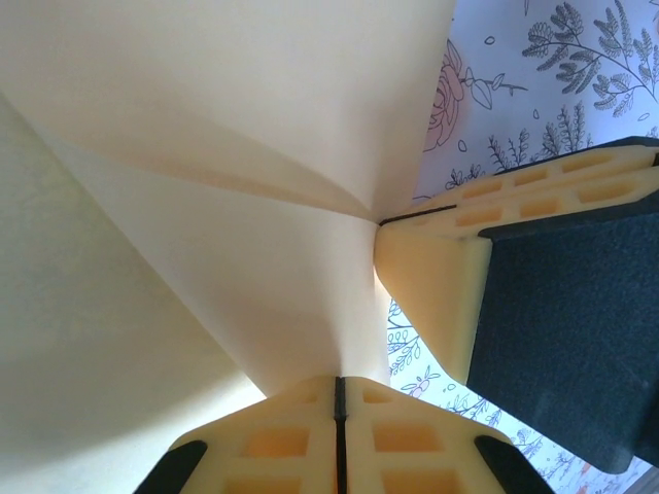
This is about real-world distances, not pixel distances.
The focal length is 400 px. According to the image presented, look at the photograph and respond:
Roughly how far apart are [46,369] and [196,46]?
0.217ft

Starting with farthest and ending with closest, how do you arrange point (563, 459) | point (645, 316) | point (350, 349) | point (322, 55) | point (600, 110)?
1. point (563, 459)
2. point (600, 110)
3. point (350, 349)
4. point (322, 55)
5. point (645, 316)

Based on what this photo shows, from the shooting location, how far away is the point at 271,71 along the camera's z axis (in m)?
0.082

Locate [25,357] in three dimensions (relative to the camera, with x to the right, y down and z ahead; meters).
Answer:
(-0.056, 0.020, 0.072)

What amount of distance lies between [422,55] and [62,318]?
0.100m

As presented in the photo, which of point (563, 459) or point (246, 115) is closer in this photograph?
point (246, 115)

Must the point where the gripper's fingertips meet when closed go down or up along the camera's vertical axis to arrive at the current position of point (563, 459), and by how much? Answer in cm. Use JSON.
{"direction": "down", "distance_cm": 10.7}

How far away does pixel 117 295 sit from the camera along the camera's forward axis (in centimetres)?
7.8

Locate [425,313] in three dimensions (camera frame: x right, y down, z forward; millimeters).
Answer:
(21, 15, 92)

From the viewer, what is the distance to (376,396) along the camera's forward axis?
0.260 feet

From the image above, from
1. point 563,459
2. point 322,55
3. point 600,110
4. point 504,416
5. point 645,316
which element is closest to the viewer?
point 645,316

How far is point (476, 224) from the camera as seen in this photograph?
83 millimetres

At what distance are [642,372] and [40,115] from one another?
0.110m

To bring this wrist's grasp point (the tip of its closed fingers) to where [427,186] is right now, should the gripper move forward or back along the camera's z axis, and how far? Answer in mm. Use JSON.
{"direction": "forward", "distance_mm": 23}

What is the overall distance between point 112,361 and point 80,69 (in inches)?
2.15

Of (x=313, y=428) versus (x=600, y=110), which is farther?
(x=600, y=110)

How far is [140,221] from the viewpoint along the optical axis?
0.076 meters

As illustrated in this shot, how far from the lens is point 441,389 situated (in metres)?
0.153

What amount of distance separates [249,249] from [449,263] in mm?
43

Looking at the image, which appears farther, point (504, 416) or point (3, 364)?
point (504, 416)

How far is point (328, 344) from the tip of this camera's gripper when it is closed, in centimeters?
1.4

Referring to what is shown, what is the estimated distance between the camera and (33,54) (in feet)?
0.199

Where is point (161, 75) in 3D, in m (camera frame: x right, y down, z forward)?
(-0.031, -0.031, 0.071)

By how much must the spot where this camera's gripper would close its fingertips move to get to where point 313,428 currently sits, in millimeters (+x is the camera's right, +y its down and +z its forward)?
(-5, -4, -26)

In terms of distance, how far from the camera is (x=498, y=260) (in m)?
0.073

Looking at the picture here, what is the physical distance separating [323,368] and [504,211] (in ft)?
0.191

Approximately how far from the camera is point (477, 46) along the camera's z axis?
11.2cm
